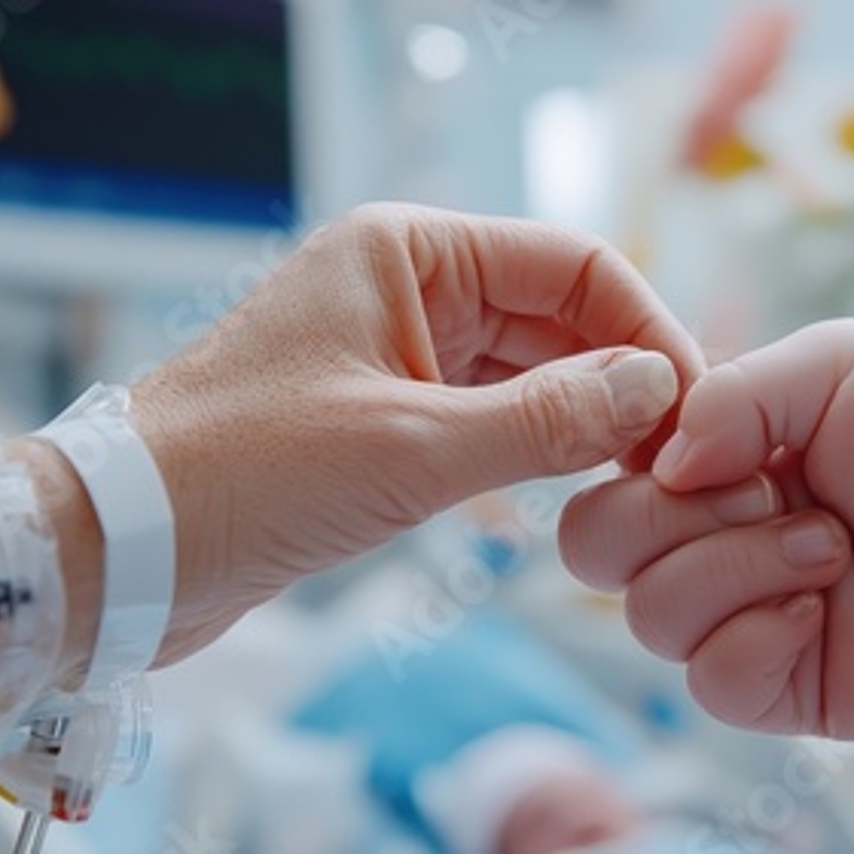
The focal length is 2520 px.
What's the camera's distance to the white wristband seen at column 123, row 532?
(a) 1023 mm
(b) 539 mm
b
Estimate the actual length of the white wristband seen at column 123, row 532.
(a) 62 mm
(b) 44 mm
a
